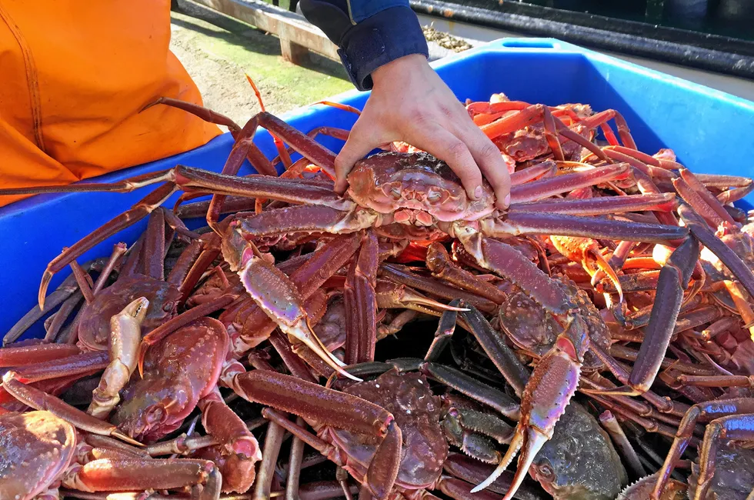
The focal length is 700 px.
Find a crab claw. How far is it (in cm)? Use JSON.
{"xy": [285, 306], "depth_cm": 53.0}
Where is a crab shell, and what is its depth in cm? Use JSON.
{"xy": [415, 189], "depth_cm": 54.9}
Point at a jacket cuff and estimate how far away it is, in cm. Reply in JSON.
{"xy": [380, 43], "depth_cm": 58.9}
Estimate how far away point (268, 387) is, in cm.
55.0
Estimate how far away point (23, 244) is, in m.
0.69
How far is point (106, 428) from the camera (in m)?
0.53
